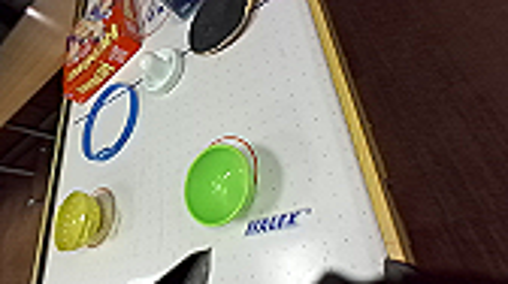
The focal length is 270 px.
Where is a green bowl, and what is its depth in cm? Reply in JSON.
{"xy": [219, 182], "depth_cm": 41.0}
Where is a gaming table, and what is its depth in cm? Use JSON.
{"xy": [303, 137], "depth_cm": 36.5}
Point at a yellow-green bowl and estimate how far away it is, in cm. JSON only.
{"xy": [77, 219], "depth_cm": 55.1}
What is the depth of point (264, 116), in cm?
41.1
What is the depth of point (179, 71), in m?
0.556
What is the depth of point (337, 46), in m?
0.369
